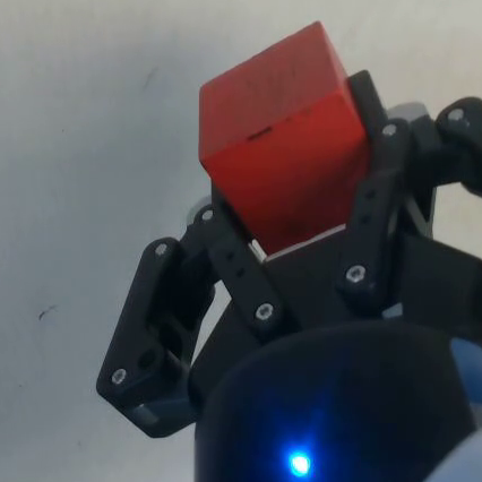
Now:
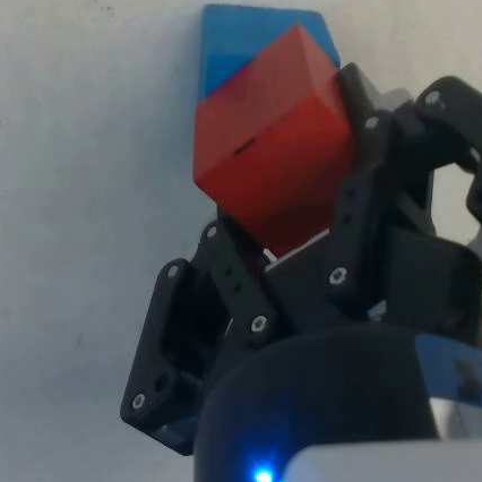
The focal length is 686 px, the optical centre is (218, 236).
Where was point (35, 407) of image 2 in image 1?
[69, 164]
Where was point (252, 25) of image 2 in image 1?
out of view
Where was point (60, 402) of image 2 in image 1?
[98, 164]
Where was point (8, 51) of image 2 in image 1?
out of view
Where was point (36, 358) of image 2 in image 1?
[98, 94]
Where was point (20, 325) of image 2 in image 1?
[100, 42]
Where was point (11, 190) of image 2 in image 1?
out of view
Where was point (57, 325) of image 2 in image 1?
[138, 55]
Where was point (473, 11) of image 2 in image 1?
out of view
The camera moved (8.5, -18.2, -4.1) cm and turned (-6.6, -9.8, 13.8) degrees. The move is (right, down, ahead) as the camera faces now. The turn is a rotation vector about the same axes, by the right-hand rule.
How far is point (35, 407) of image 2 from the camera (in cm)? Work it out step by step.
Match in image 1: (69, 164)
Lens distortion: small
Corrected for the turn = (69, 164) rotated by (6.6, 9.8, -13.8) degrees = (164, 110)
Disparity in y = 110 - 407 = -297 px
Pixels from centre = 110 - 236 = -126 px
Depth = (focal length * move down - pixels from centre * move ahead) / disparity = (686 * (-18.2) - (-126) * (-4.1)) / (-297) = (-12485.2 - 516.6) / (-297) = -13001.8 / (-297) = 43.8 cm
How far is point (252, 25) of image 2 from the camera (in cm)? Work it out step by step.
Match in image 1: out of view, so can't triangulate
Estimated depth ~ 27.1 cm
